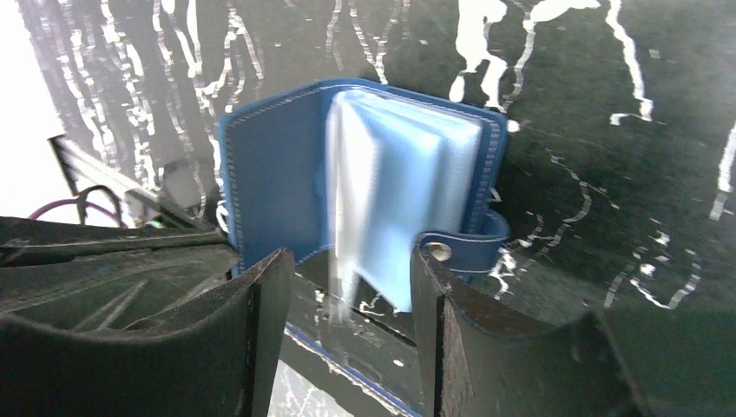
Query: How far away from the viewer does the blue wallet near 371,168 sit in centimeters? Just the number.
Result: 16.3
